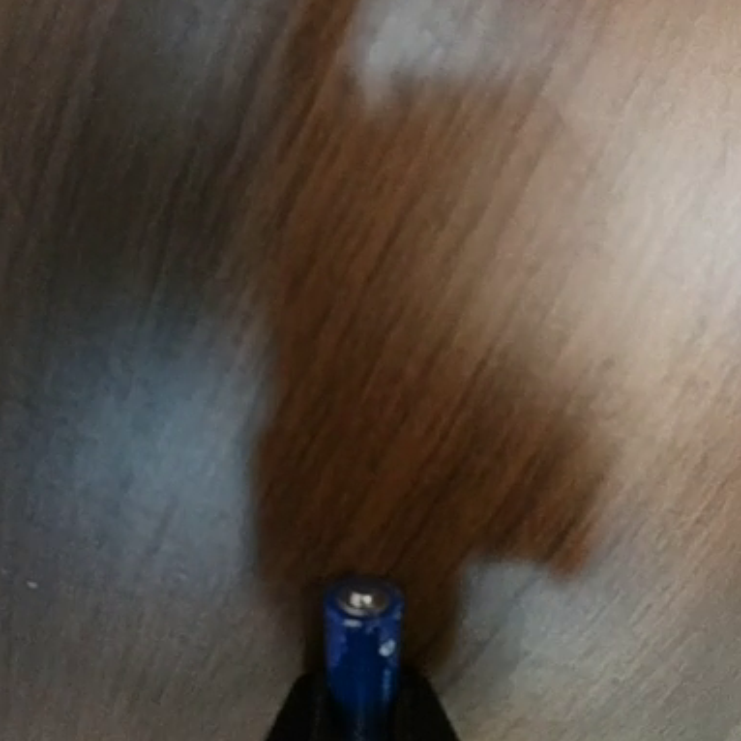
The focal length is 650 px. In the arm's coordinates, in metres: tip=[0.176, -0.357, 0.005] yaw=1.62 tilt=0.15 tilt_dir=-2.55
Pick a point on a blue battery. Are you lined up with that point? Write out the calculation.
Blue battery: at (362, 606)
Spot straight below the gripper: (362, 703)
Error right in the image ≈ 0.001 m
Error up in the image ≈ 0.025 m
Image right, in the arm's axes = (cos(yaw), sin(yaw)) = (cos(1.62), sin(1.62)) = (-0.049, 0.999)
Image up, in the arm's axes = (-sin(yaw), cos(yaw)) = (-0.999, -0.049)
Move = error right × image right + error up × image up = 0.001 × (-0.049, 0.999) + 0.025 × (-0.999, -0.049) = (-0.025, 0.000) m
New position = tip + move = (0.176, -0.357) + (-0.025, 0.000) = (0.151, -0.357) m
Length of the move = √((-0.025)² + 0.000²) = 0.025 m
Lined up (within 0.02 m)? 0.025 ≥ 0.02, so no
